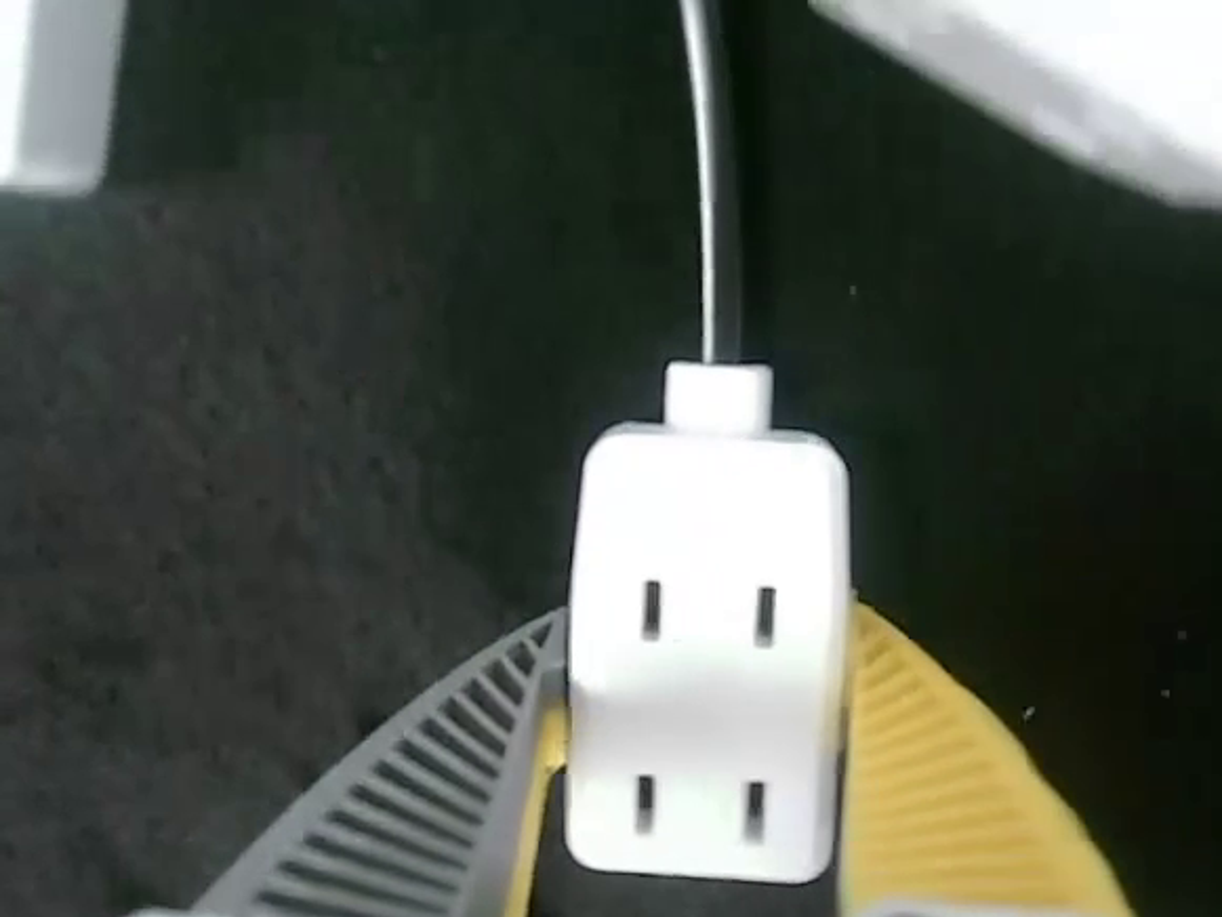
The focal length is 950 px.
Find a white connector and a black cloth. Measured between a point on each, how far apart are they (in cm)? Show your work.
White connector: at (711, 535), depth ≈ 10.1 cm
Black cloth: at (381, 263), depth ≈ 10.7 cm
Offset across the image ≈ 4.7 cm
Depth offset = 10.7 − 10.1 = 0.6 cm
Total distance = √(offset across the image² + depth offset²) = √(4.7² + 0.6²) = 4.7 cm
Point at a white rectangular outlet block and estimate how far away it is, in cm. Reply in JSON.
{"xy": [57, 43], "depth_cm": 9.1}
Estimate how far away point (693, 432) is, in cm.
10.2
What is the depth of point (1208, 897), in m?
0.131
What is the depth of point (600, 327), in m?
0.108
